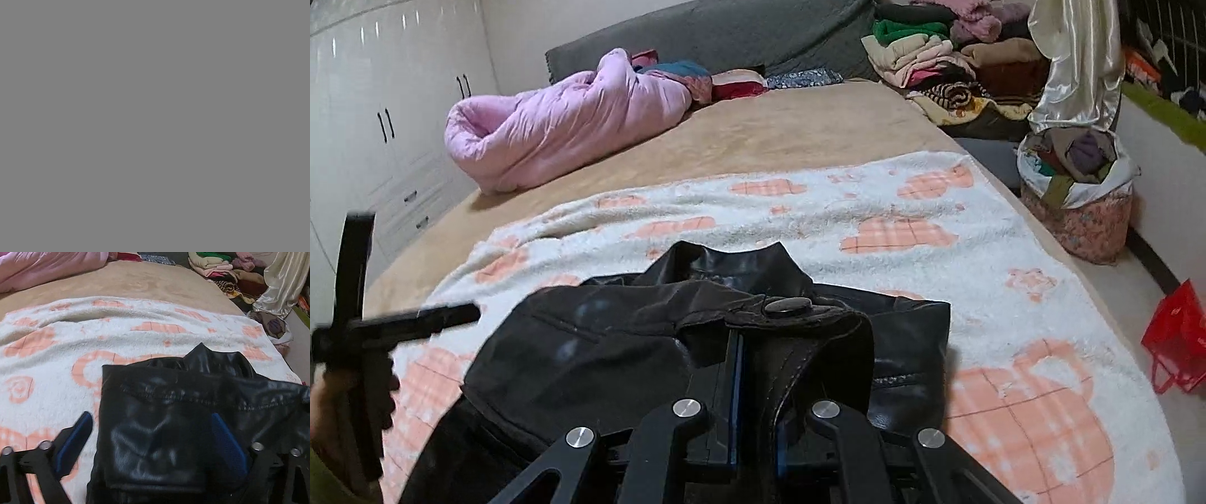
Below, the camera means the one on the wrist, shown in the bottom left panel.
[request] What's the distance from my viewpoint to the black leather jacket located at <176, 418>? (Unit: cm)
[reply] 19 centimetres.
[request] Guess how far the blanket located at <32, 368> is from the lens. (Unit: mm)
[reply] 225 millimetres.
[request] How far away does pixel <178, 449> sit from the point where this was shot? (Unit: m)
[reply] 0.16 metres.
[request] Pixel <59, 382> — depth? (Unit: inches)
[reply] 9 inches.
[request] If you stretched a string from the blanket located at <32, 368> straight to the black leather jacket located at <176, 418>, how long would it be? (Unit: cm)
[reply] 27 centimetres.
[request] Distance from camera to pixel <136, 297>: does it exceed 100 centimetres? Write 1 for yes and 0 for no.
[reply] 0
